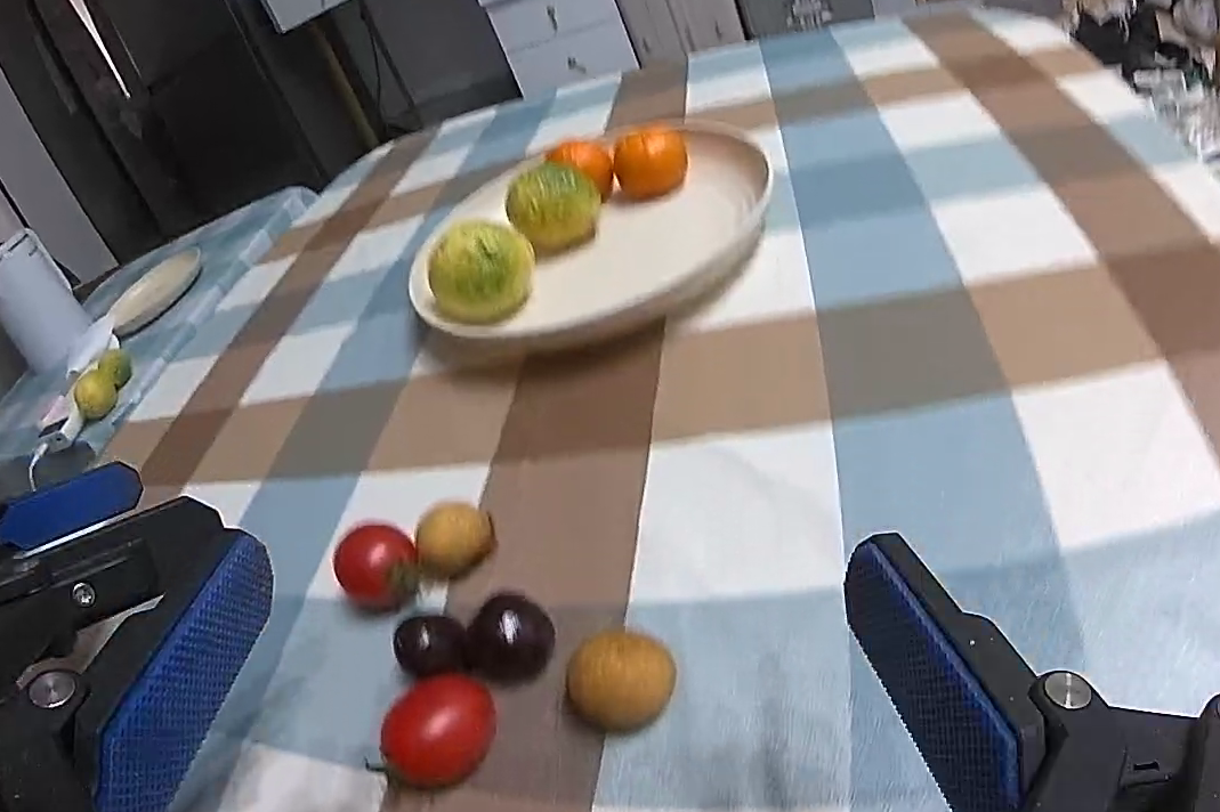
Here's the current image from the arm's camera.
Can the hand, opened 2 centimetres, get around the orange at <648, 157>? Reply YES or NO.
NO
In the actual world, the round tan fruit at <623, 677> is how far from the orange at <648, 157> in cm?
Approximately 29 centimetres
Could you check which is nearer to the camera, the round tan fruit at <623, 677> or the orange at <648, 157>?
The round tan fruit
